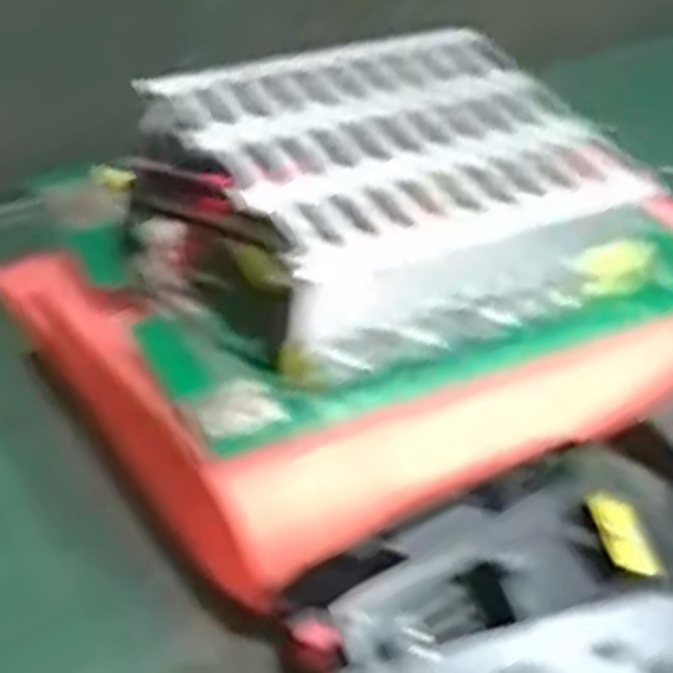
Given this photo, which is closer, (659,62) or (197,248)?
(197,248)

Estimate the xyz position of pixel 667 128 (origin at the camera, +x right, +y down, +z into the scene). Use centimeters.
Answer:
(21.0, -13.1, 80.8)

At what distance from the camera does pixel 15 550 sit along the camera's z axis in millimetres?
471

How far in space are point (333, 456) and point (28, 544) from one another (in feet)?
0.401

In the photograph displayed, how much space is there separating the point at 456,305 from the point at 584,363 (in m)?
0.072

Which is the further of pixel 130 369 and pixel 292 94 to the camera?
pixel 292 94

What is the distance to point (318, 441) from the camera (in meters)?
0.455

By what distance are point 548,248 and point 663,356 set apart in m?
0.079

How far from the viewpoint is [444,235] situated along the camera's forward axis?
47.5 centimetres

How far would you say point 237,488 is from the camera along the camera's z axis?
1.435 ft

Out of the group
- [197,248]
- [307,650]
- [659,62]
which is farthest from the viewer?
[659,62]

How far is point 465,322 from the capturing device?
1.600 feet

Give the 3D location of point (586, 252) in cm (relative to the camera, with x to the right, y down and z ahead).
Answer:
(10.2, -3.4, 51.4)

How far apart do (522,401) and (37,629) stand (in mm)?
207

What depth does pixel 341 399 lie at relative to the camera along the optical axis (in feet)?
1.535

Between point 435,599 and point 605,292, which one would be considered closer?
point 435,599

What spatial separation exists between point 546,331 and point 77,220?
7.83 inches

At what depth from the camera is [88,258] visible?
1.714ft

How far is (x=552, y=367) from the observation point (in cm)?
51.4

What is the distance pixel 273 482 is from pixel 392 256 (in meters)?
0.093

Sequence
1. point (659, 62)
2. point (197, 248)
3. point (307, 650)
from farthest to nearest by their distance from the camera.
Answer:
1. point (659, 62)
2. point (197, 248)
3. point (307, 650)

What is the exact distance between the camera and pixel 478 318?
491 millimetres

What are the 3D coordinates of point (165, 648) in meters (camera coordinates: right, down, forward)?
(-0.061, 0.112, 0.446)
